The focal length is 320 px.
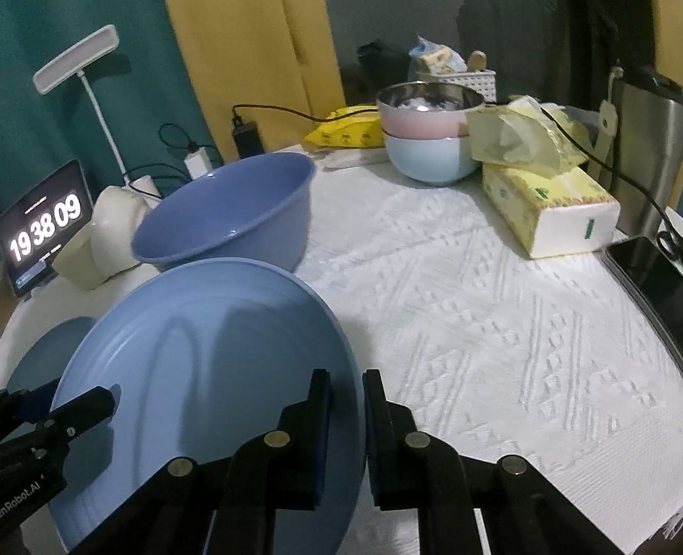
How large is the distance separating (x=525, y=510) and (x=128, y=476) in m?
0.180

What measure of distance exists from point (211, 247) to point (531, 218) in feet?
0.718

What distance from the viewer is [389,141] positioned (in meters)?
0.312

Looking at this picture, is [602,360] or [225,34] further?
[225,34]

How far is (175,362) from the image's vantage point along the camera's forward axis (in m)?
0.159

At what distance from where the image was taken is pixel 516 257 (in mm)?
225

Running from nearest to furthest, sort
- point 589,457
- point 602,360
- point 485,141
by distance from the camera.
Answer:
point 589,457 < point 602,360 < point 485,141

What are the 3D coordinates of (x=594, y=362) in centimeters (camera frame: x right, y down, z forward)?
(15.7, 5.0, 14.4)

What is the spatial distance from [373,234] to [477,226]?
0.316 feet

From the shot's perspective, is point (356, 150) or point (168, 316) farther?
point (356, 150)

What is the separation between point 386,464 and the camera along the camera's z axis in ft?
0.220

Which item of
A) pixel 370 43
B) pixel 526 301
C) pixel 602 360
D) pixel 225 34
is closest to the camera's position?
pixel 602 360

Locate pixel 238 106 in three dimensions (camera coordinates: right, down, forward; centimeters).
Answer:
(-14.4, -24.1, 38.0)

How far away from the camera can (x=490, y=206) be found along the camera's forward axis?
0.934 ft

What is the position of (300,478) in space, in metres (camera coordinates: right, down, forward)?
(-0.010, 0.047, 0.064)

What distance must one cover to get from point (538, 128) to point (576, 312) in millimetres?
143

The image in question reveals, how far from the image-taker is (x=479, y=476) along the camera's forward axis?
61mm

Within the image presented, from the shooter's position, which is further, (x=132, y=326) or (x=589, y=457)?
(x=132, y=326)

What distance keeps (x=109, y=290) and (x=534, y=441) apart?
447 mm

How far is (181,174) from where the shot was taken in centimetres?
48.0

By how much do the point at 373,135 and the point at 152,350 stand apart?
0.367 meters

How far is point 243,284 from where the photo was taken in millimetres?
165

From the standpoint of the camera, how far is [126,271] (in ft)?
1.149
